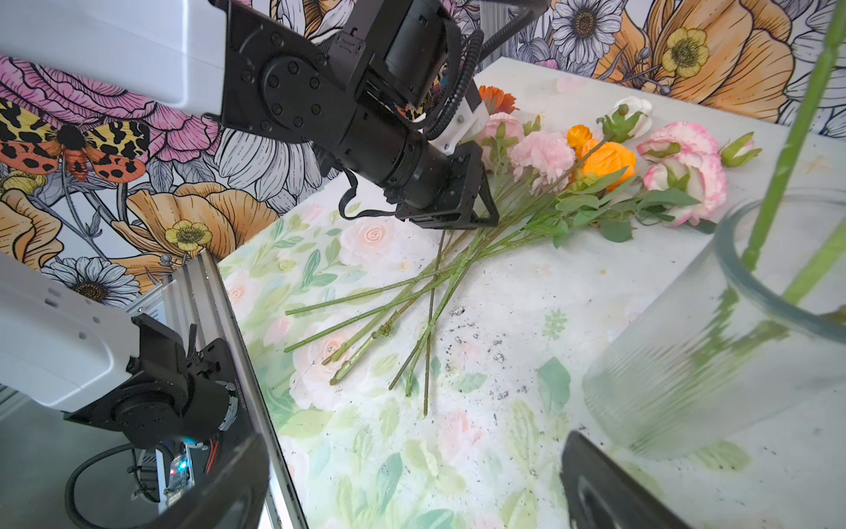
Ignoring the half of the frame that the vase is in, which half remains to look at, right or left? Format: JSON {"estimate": "left"}
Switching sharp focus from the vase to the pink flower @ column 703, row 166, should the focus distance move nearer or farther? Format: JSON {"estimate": "farther"}
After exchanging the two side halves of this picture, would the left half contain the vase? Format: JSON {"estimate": "yes"}
